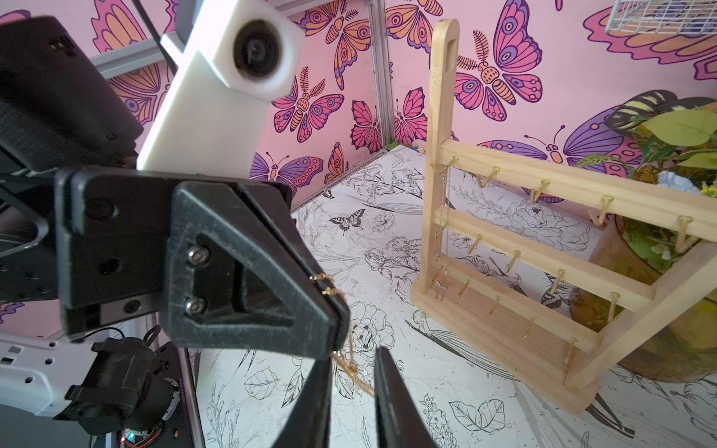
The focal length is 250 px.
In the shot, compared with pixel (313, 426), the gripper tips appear higher.
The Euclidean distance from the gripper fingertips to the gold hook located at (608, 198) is 22.7 centimeters.
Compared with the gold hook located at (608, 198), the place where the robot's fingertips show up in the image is lower.
